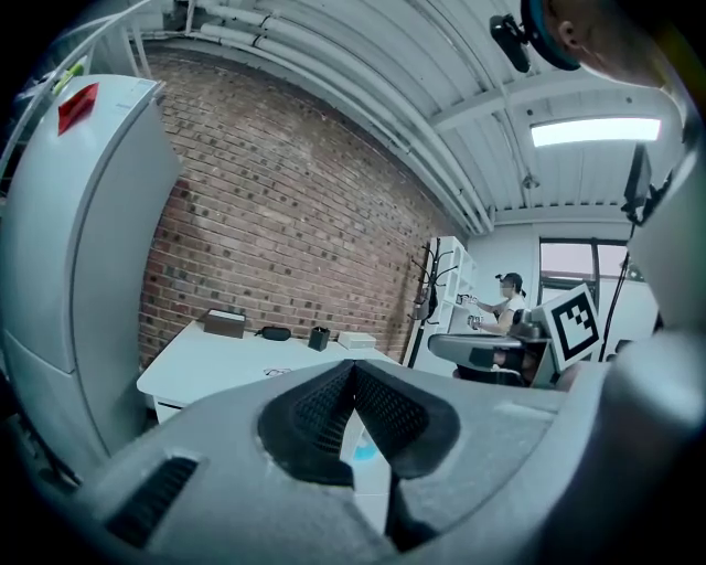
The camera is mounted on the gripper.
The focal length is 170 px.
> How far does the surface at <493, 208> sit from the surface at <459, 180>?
1.23 m
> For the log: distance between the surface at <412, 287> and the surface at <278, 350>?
1.38 m
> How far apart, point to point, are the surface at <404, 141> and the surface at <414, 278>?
1.35 m
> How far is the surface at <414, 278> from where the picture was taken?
1.69 m
